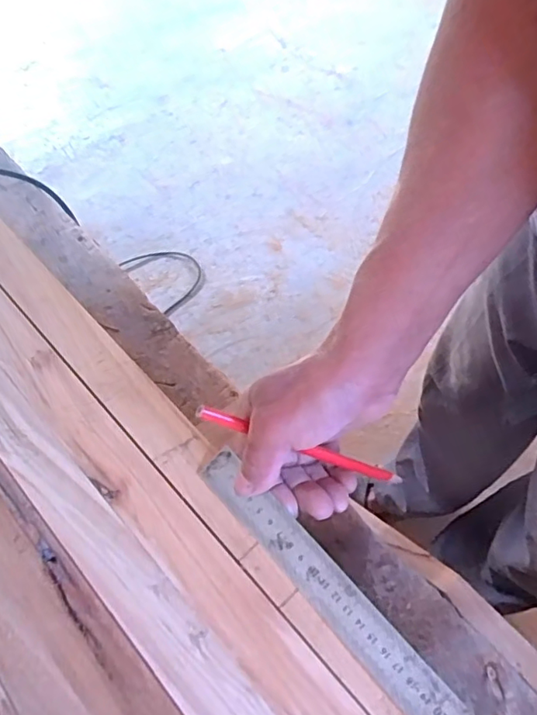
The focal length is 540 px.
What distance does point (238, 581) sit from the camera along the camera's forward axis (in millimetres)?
343

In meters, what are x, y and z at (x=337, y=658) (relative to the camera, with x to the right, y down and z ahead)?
(0.041, 0.179, 0.321)

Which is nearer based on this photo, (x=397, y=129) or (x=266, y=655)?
(x=266, y=655)

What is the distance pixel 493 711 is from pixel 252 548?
0.724 feet

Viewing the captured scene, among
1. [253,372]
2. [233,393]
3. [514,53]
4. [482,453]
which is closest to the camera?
[514,53]

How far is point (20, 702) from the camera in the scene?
0.314m

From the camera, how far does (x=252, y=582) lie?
342 mm

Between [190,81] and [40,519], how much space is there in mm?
1829

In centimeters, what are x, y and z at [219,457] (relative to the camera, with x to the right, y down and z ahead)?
(-3.4, 6.9, 37.5)

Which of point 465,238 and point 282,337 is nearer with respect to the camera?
point 465,238

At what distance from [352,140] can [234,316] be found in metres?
0.769

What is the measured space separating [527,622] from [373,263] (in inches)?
39.48

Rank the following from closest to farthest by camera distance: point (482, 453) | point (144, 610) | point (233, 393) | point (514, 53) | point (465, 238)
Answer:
1. point (514, 53)
2. point (465, 238)
3. point (144, 610)
4. point (233, 393)
5. point (482, 453)

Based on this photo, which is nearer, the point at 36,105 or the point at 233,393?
the point at 233,393

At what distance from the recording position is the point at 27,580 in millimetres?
346

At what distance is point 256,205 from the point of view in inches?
62.96

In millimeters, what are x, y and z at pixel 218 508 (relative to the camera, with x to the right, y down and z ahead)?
(-34, 103, 366)

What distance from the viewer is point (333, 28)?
2.000m

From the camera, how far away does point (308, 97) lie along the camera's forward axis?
71.99 inches

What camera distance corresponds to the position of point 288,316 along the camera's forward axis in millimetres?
1388

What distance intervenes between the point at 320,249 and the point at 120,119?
0.811 m

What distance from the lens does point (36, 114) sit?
1.735m

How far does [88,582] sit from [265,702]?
13.1cm
